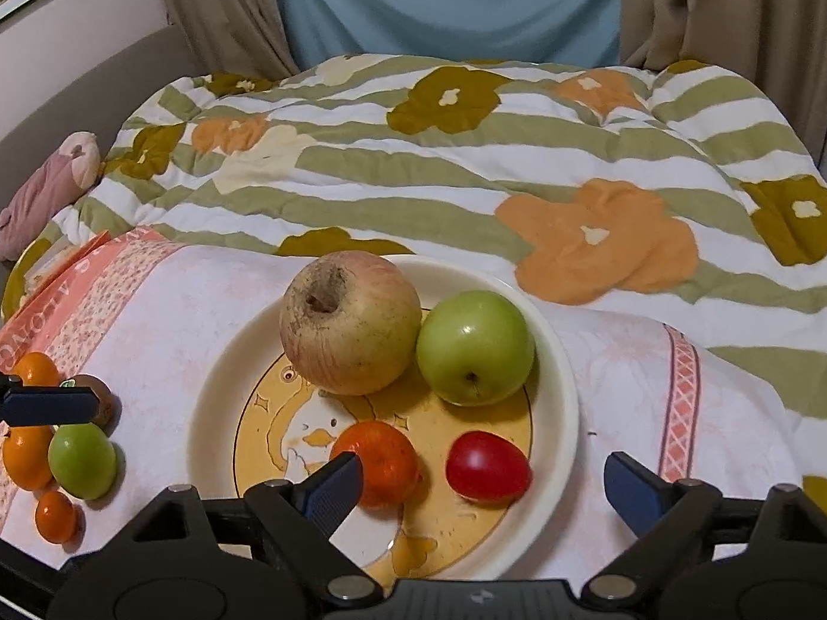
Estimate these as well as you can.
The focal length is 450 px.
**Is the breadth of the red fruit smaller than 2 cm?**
no

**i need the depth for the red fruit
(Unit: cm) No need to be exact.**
18 cm

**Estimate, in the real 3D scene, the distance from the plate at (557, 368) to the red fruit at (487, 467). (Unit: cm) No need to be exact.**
6 cm

